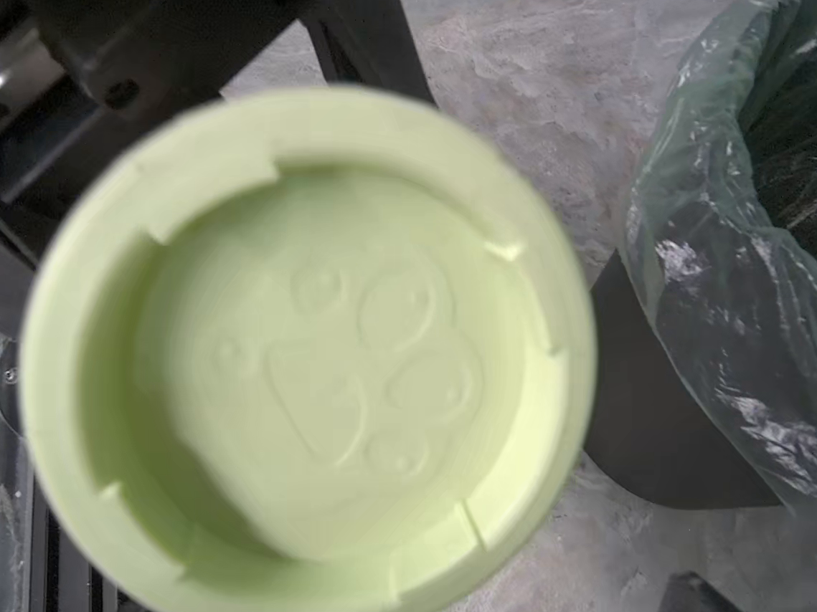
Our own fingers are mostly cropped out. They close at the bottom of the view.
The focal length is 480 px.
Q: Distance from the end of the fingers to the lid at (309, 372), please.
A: 5.3 cm
